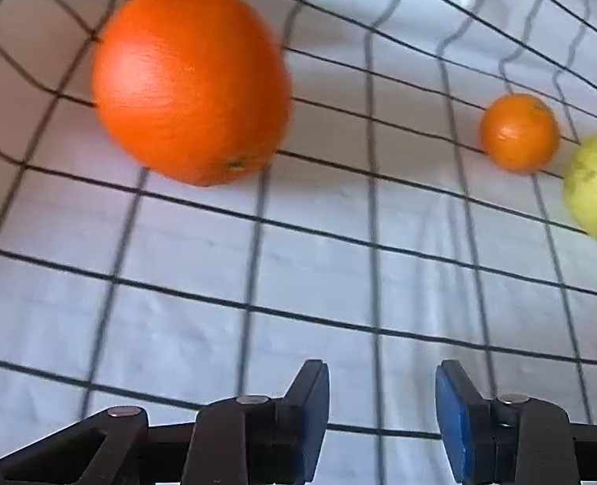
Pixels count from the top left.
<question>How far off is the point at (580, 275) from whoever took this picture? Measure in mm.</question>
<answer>258</answer>
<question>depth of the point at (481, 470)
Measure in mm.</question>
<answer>101</answer>
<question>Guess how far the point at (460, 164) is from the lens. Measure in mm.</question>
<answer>279</answer>
